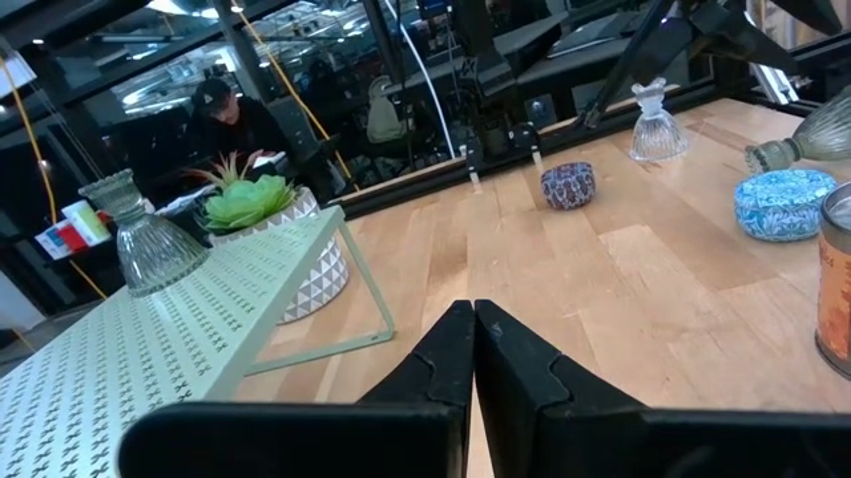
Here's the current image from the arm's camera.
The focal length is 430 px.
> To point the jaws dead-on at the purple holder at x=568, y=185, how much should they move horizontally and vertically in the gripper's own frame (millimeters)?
Right 152 millimeters and down 53 millimeters
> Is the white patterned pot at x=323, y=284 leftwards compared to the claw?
Yes
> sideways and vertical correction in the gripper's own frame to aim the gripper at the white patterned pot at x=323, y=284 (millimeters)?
Left 142 millimeters and down 173 millimeters
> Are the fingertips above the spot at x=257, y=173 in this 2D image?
No
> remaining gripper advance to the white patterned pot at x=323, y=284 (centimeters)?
38.4 centimeters
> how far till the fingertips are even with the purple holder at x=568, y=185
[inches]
15.9 inches
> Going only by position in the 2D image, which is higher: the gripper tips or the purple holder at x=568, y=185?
The purple holder at x=568, y=185
